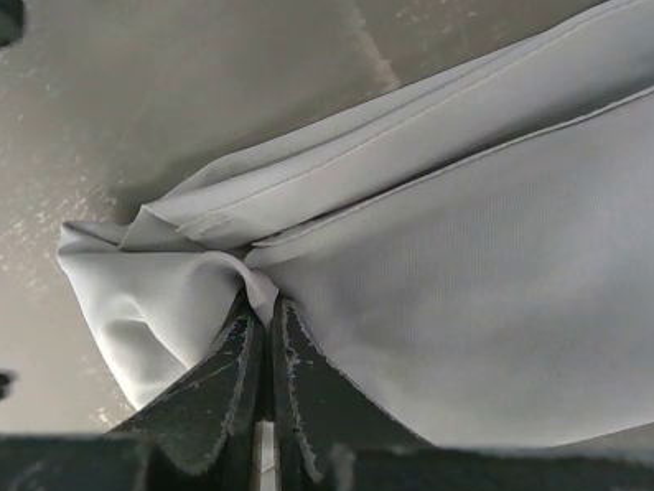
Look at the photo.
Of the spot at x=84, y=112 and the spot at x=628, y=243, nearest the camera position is the spot at x=628, y=243.
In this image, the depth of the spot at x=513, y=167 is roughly 12.2 cm.
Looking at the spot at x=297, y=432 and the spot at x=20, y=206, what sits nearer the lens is the spot at x=297, y=432.
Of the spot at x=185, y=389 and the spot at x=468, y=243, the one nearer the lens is the spot at x=185, y=389.
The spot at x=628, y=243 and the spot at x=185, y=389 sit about 8.3 cm from each other.
